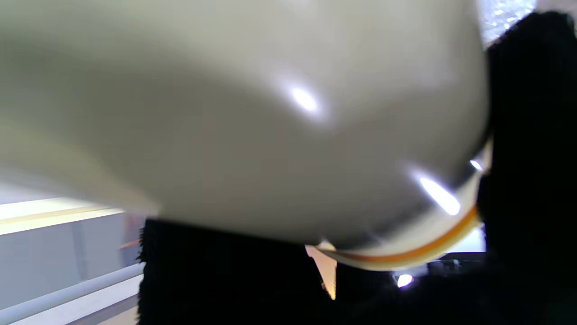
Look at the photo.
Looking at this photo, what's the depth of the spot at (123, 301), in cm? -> approximately 37.8 cm
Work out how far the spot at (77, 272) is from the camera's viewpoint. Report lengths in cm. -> approximately 34.6 cm
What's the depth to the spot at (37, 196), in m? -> approximately 0.332 m
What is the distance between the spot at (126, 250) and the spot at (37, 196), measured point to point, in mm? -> approximately 144 mm
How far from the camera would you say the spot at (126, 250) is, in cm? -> approximately 40.0 cm
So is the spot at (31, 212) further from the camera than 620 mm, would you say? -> no
